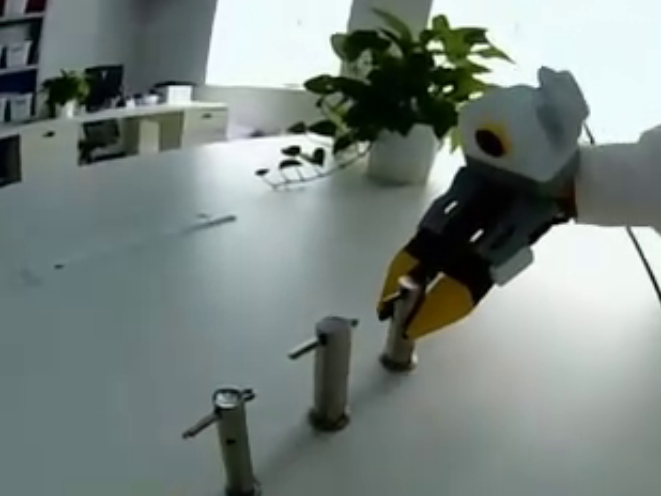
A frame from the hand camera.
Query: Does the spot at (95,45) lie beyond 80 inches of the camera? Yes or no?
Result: yes
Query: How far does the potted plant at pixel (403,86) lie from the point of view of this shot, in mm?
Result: 824
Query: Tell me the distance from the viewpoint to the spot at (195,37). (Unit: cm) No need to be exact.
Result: 409
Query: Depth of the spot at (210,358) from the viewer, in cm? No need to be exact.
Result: 31
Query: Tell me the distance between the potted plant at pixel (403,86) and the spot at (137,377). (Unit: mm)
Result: 717
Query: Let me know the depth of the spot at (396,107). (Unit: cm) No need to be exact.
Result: 81
